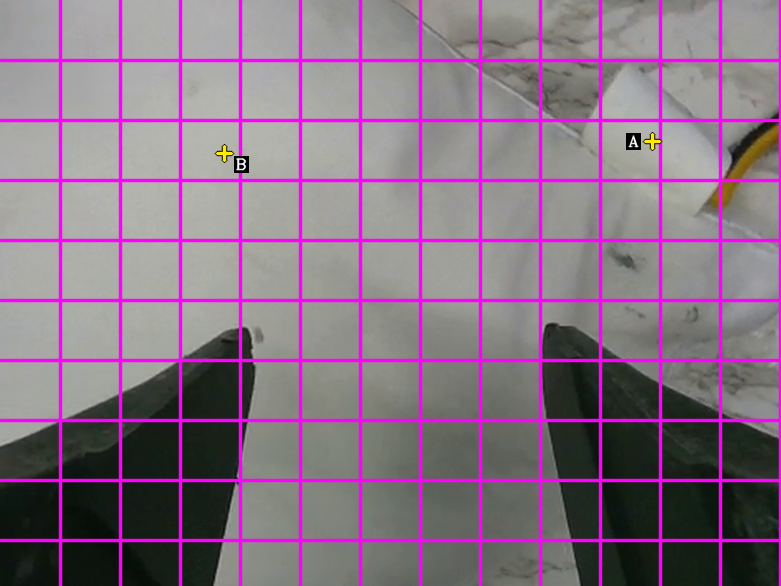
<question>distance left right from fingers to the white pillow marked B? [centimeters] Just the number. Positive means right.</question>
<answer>-5.7</answer>
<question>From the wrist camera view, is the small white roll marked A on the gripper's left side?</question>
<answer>no</answer>
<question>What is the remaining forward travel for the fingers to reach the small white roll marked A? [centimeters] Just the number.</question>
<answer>8.3</answer>
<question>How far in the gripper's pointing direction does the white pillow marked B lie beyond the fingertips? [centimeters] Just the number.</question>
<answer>7.5</answer>
